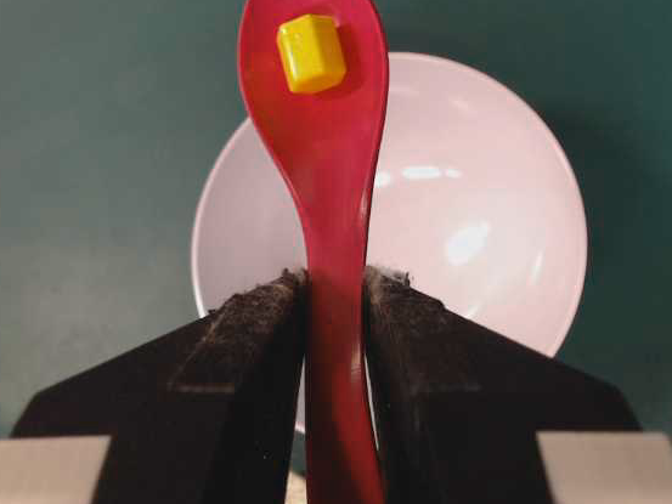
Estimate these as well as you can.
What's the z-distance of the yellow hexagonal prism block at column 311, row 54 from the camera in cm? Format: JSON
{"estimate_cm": 16.4}
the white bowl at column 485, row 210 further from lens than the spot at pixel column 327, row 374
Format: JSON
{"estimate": true}
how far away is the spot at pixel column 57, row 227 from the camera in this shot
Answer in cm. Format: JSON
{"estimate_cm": 40.9}
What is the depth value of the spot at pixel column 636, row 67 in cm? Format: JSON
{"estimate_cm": 34.8}
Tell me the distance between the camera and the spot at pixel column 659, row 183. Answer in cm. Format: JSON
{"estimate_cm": 33.7}
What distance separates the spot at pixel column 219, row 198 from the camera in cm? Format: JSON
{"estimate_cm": 32.0}
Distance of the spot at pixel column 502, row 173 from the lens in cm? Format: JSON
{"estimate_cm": 32.3}
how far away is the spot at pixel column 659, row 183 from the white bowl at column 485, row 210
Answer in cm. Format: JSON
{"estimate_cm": 7.5}
